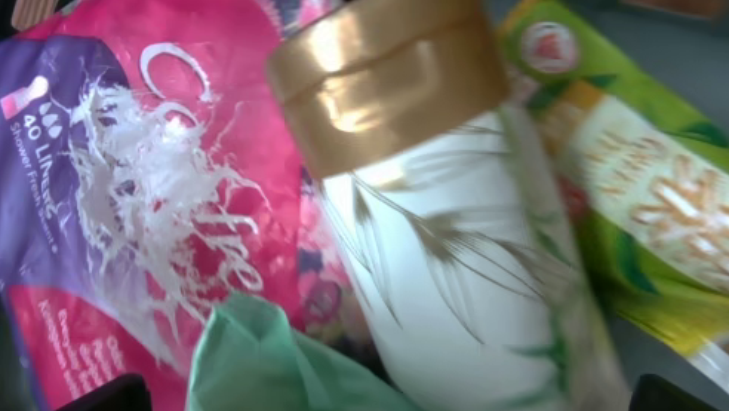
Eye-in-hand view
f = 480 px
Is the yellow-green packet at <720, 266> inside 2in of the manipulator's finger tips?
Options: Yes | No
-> No
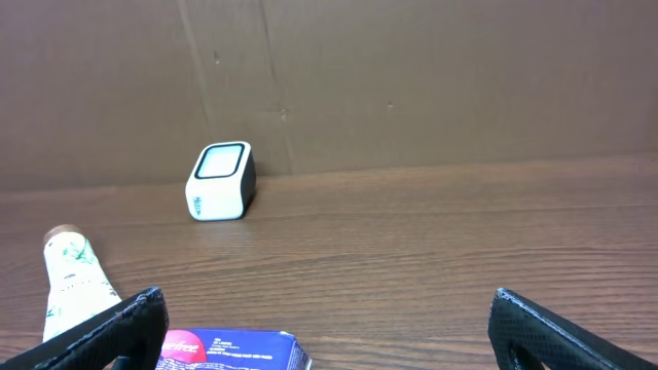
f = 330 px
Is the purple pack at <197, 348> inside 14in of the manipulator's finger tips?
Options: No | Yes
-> Yes
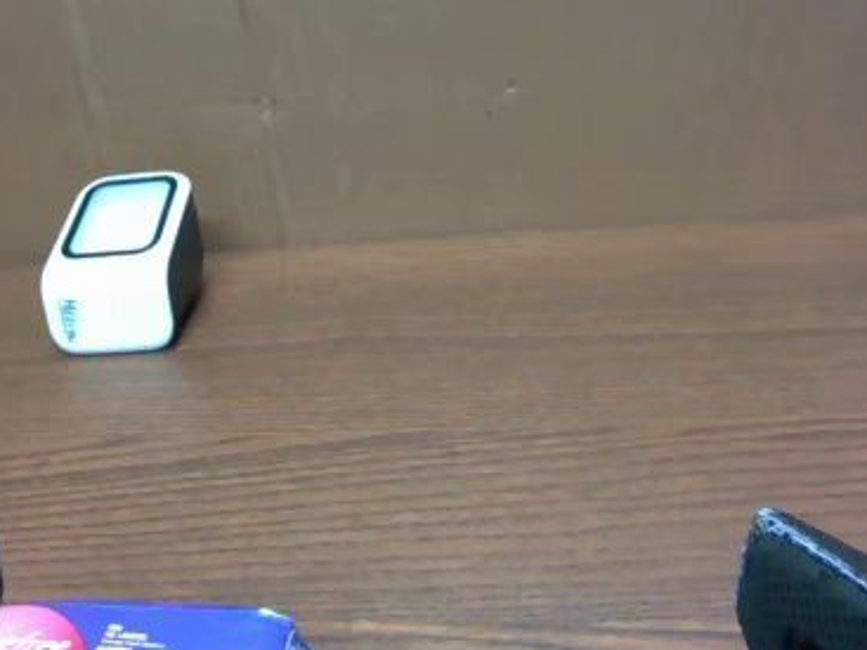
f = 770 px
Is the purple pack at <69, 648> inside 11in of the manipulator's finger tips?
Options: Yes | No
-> Yes
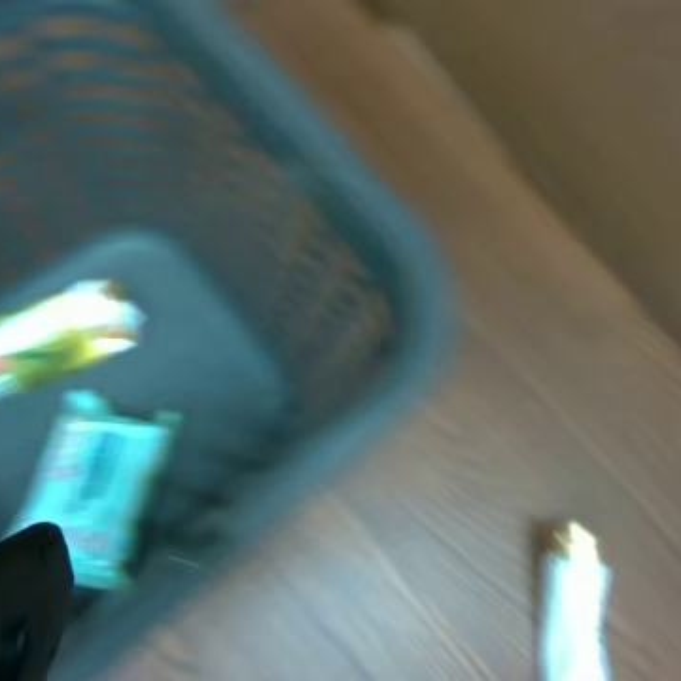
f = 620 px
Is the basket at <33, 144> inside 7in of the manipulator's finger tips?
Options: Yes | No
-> No
